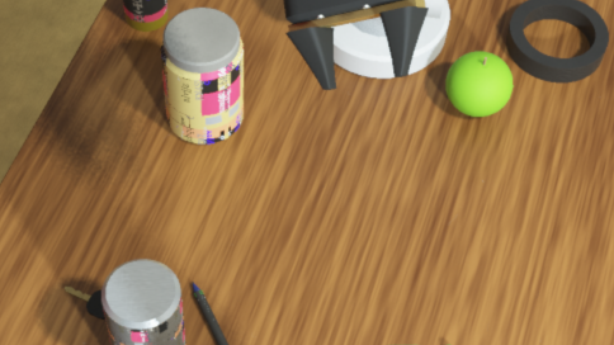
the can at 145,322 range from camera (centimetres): 96.2
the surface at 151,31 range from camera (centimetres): 129.9
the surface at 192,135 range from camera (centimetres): 119.7
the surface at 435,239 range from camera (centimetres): 116.2
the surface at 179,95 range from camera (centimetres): 115.2
